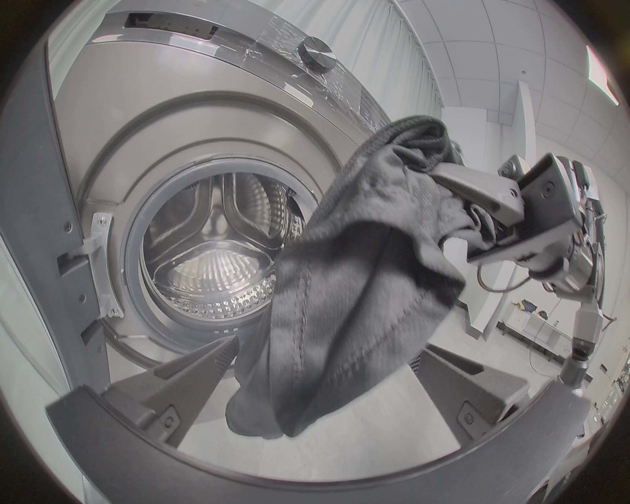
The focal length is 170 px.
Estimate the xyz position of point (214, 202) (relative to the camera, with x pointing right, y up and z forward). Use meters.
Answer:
(-0.271, 0.133, 0.409)

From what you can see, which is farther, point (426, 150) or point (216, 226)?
point (216, 226)

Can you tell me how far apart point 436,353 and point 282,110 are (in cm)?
27.7

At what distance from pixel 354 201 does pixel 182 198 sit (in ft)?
1.577

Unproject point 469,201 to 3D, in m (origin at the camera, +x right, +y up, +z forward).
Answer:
(0.099, 0.032, 0.083)

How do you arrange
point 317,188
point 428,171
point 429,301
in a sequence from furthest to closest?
point 317,188 → point 428,171 → point 429,301

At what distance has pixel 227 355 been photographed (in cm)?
8.3

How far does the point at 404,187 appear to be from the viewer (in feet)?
0.214

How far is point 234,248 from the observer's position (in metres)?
0.508

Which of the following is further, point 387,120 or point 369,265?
point 387,120

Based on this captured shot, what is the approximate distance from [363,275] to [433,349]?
0.057m

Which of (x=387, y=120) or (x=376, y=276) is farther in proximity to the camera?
(x=387, y=120)

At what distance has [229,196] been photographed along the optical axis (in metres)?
0.434

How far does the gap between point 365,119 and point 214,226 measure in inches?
17.62

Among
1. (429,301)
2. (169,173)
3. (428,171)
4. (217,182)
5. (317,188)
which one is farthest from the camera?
(217,182)

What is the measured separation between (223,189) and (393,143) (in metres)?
0.464

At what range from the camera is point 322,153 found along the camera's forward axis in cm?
24.5

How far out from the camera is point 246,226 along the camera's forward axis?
50.4 cm

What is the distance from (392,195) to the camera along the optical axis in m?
0.062

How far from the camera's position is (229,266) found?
20.31 inches

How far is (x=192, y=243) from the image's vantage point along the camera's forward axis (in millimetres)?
413

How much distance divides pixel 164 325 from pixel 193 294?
0.930 ft

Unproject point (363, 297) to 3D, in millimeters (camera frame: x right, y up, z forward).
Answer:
(19, -18, 65)
